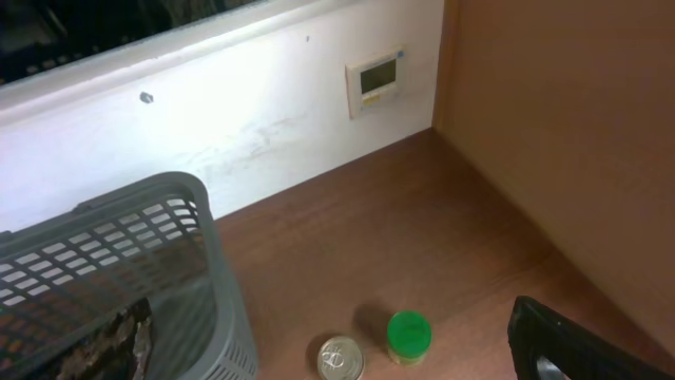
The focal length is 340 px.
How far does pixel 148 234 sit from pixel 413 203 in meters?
0.520

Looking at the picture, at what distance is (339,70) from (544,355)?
0.637 m

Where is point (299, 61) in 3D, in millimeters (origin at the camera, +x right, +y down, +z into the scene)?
(-62, -223, 602)

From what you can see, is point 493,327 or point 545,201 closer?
point 493,327

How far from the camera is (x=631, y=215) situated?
49.9cm

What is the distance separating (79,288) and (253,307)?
0.942ft

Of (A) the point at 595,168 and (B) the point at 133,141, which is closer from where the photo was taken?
(A) the point at 595,168

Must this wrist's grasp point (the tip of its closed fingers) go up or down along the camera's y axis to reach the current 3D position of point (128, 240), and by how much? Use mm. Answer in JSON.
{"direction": "down", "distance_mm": 46}

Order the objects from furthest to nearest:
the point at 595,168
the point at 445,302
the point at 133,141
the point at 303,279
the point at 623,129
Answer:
the point at 303,279, the point at 445,302, the point at 133,141, the point at 595,168, the point at 623,129

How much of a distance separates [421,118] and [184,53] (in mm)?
568

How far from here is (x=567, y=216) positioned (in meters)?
0.606

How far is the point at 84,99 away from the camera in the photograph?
1.602 feet

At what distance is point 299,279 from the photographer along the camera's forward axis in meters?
0.673

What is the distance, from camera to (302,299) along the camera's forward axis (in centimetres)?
64.6

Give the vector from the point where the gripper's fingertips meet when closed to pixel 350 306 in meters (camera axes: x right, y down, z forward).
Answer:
(0.030, 0.181, 0.533)

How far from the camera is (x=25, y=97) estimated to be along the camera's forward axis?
0.455 metres

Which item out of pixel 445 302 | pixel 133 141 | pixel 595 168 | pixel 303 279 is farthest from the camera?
pixel 303 279

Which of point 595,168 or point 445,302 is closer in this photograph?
point 595,168

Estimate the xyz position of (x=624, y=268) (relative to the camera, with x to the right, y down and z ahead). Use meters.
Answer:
(0.463, 0.127, 0.540)

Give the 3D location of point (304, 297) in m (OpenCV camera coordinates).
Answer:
(-0.057, 0.205, 0.649)

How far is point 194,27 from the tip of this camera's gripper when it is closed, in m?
0.530

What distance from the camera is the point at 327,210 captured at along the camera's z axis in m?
0.767

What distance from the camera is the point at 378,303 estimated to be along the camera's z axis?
2.056 ft

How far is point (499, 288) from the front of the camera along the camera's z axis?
0.618m

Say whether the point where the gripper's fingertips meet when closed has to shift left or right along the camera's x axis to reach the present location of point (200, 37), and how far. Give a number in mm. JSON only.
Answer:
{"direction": "left", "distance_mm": 196}

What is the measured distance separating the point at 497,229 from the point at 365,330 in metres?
0.336

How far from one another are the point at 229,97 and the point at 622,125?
0.592 m
